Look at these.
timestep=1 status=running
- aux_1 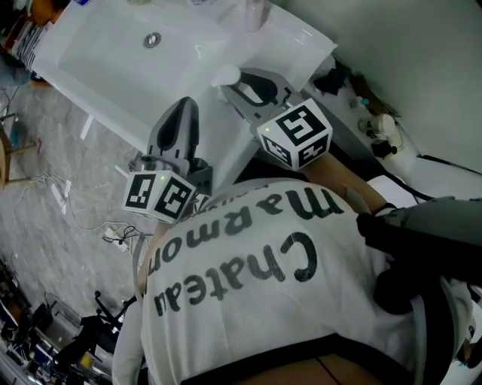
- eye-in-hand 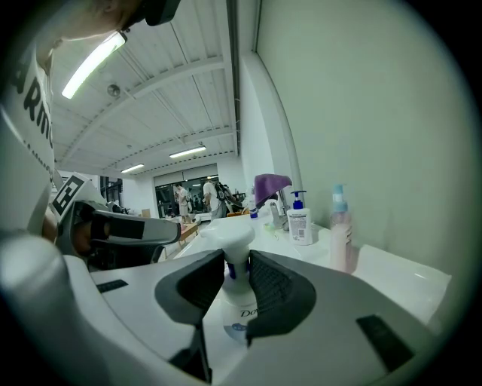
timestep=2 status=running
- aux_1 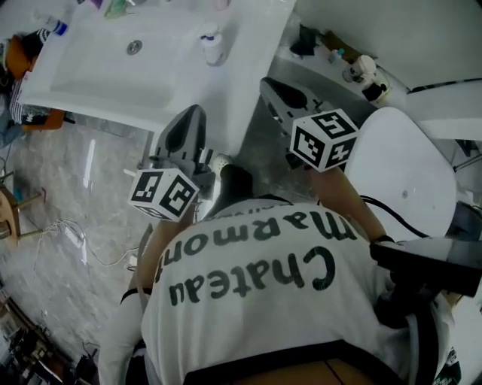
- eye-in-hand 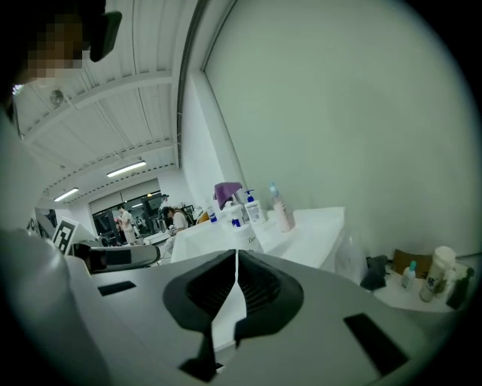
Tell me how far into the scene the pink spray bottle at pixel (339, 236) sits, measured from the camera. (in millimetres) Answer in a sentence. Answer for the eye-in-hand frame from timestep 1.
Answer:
The photo places the pink spray bottle at pixel (339, 236) at a depth of 160 mm.
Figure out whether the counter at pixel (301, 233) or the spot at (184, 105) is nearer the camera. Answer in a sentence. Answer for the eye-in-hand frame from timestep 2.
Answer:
Between the spot at (184, 105) and the counter at pixel (301, 233), the lens is nearest to the counter at pixel (301, 233).
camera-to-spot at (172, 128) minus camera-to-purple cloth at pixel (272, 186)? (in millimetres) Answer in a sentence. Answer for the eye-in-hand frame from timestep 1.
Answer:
The depth offset of the spot at (172, 128) relative to the purple cloth at pixel (272, 186) is 1713 mm.
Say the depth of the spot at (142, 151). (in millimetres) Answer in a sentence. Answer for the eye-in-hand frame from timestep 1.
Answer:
Looking through the camera, the spot at (142, 151) is about 2828 mm away.
